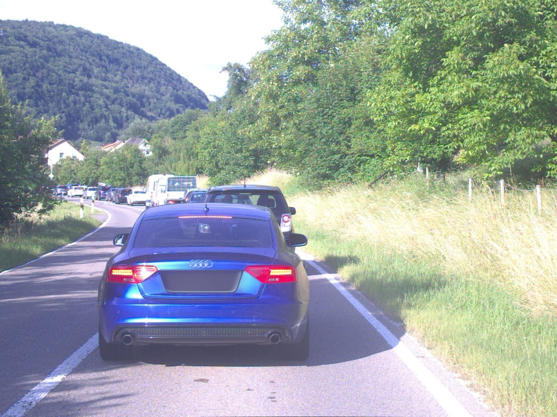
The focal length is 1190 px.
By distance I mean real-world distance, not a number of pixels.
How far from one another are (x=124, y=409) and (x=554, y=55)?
2381 cm

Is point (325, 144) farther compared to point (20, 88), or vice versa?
point (325, 144)

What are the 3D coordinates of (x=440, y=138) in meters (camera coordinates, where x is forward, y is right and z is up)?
(37.29, 5.09, 2.17)

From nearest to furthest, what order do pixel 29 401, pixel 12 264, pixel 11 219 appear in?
pixel 29 401
pixel 12 264
pixel 11 219

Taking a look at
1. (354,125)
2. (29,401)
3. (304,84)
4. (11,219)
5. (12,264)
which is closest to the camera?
(29,401)

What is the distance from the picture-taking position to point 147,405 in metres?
8.40

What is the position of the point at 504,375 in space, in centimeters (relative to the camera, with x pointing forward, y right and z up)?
(908, 172, -127)

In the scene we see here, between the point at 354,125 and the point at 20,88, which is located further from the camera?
the point at 354,125

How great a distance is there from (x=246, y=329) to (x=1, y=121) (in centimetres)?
2492

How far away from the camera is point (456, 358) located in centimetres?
1052

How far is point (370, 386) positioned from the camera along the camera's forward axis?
9.26 metres

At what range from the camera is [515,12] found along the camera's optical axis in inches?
1136

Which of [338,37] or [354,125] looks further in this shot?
[338,37]

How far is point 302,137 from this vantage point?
64.4 metres

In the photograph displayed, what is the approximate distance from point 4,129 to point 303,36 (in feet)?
109

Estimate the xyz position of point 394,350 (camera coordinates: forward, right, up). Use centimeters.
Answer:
(1143, 111, -135)

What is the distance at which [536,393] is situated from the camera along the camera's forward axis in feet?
26.3

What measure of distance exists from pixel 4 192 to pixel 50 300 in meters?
16.8

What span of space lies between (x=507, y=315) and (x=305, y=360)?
9.99 feet

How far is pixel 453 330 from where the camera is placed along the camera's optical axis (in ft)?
39.6

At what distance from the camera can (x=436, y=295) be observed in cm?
1538

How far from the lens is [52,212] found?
4020 centimetres

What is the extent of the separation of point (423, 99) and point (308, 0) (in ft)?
112
